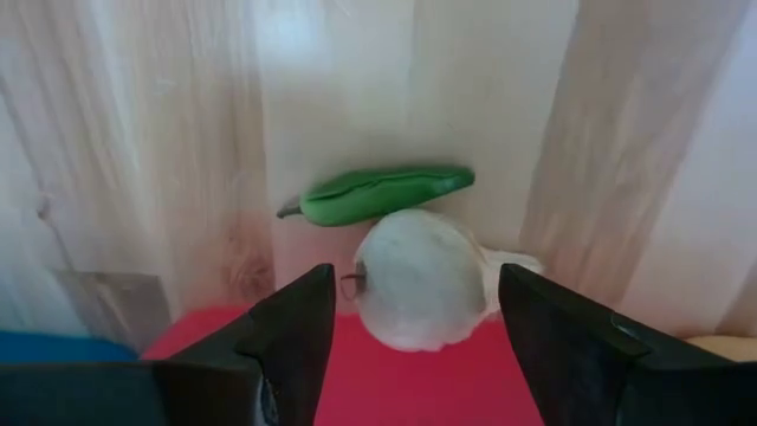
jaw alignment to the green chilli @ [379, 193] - 1.1 centimetres to the left / 2.3 centimetres up
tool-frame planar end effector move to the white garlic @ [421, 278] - 0.1 centimetres to the right / 0.3 centimetres up
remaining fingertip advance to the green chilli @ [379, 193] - 1.4 centimetres
